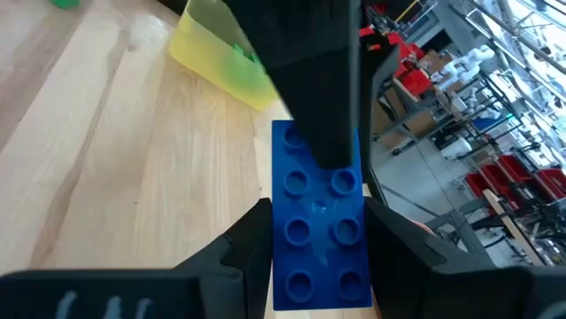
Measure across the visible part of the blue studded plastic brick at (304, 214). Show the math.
Physical span ≈ 2.9 cm
Endpoints: (273, 215), (362, 214)
Apparent span = √((362 - 273)² + (215 - 214)²) = 89 px
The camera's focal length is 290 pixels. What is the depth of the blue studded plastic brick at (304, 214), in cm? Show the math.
Distance = focal length · physical span / apparent span = 290 · 2.9 / 89 = 9.4 cm
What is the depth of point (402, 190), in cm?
335.3
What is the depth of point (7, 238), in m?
0.172
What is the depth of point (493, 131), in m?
4.258
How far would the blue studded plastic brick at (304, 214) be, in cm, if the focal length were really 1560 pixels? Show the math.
Distance = focal length · physical span / apparent span = 1560 · 2.9 / 89 = 50.8 cm
